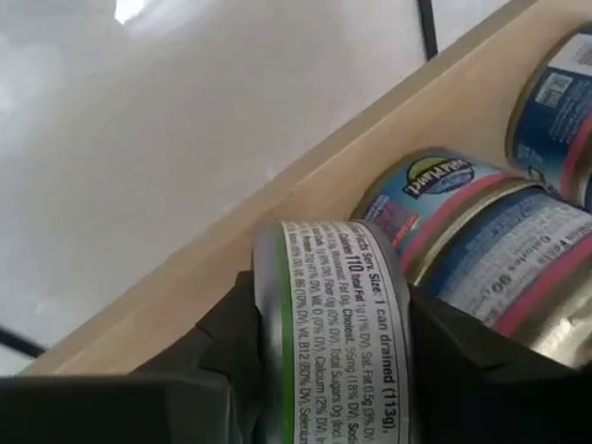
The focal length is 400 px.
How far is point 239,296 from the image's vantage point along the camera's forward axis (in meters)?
0.089

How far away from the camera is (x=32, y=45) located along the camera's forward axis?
197 millimetres

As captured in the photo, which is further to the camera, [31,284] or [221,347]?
[31,284]

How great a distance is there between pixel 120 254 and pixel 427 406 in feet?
0.840

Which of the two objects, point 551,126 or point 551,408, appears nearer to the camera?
point 551,408

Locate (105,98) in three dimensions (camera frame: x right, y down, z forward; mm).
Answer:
(-112, -72, 228)

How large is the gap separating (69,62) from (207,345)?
209 millimetres

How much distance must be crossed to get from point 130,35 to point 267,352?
0.207 meters

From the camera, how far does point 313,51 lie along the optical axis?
0.931 ft

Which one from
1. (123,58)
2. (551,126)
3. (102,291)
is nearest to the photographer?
(551,126)

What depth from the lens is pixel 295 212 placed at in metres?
0.150

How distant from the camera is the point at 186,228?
0.304 metres

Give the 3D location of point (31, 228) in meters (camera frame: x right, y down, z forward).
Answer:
(-0.166, 0.004, 0.242)

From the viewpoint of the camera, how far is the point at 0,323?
0.263m

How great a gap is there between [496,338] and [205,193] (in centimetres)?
25.2

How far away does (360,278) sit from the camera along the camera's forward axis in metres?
0.091

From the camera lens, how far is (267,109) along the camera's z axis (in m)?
0.288
